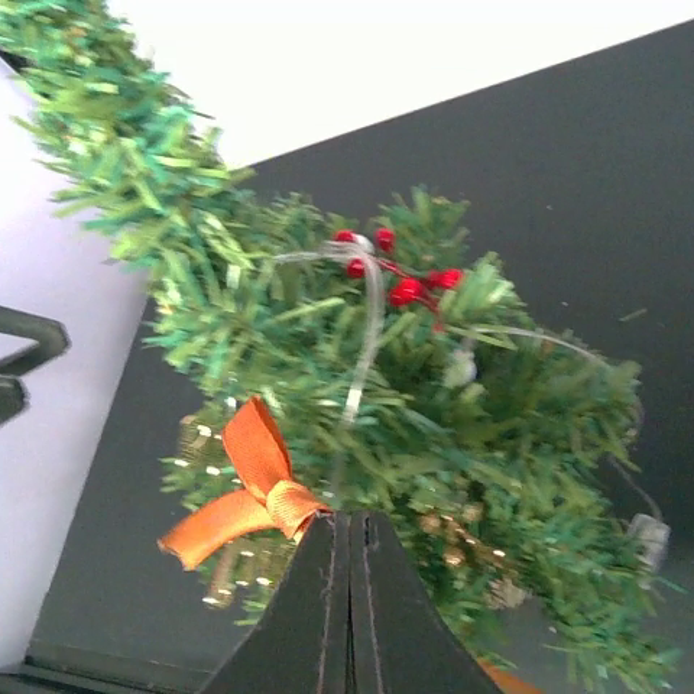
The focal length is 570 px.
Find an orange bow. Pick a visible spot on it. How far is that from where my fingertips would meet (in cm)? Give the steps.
Where the fingertips would meet: pixel (348, 545), depth ≈ 9.6 cm
Orange bow: pixel (272, 499), depth ≈ 11.8 cm
Ahead = object depth - fingertip depth = 11.8 - 9.6 = 2.2 cm
Right of the fingertips ≈ -1.5 cm
Down from the fingertips ≈ -0.2 cm
Distance = √(ahead² + right² + down²) = √(2.2² + (-1.5)² + (-0.2)²) = 2.7 cm
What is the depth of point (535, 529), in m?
0.204
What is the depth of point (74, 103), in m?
0.127
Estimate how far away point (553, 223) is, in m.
0.582
